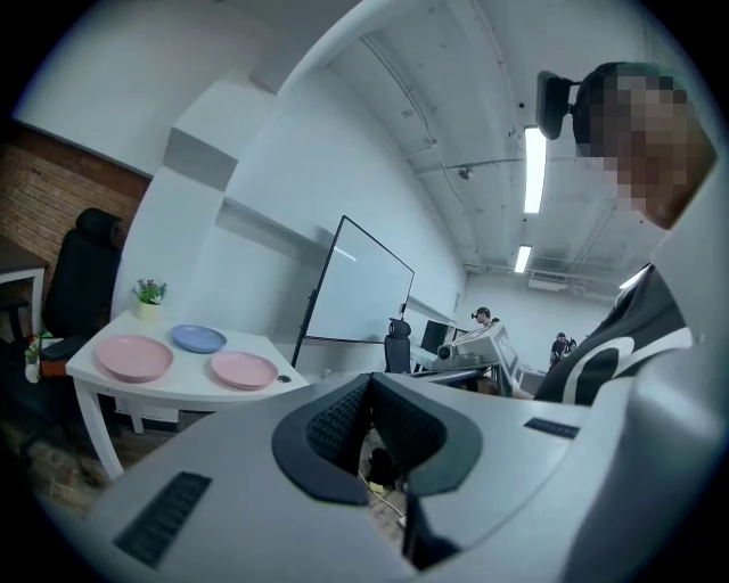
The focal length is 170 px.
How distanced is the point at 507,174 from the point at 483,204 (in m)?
0.736

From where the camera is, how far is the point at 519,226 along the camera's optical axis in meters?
2.590

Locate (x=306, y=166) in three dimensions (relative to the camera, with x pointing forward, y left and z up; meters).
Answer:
(1.065, 0.451, 0.903)

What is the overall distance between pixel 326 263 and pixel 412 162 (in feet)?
6.511

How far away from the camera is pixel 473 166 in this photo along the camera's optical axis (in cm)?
162.4

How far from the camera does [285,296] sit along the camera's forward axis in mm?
1254

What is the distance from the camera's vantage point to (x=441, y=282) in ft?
10.804

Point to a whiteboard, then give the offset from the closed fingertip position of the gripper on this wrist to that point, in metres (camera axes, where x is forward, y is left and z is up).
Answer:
[358,285], offset (1.289, 0.093, 0.092)

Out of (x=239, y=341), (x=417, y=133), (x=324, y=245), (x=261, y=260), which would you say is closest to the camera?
(x=239, y=341)

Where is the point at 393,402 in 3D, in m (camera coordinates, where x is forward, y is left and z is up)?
(0.079, -0.013, -0.058)

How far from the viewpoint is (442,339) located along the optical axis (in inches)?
95.28

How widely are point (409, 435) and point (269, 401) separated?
0.067 m

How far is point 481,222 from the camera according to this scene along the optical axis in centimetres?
295.3

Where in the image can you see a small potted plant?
(149, 295)

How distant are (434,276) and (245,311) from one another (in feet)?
9.377

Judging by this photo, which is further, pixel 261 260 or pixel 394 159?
pixel 394 159

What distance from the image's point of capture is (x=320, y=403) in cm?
6.7

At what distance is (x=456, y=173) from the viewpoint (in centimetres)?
207.9
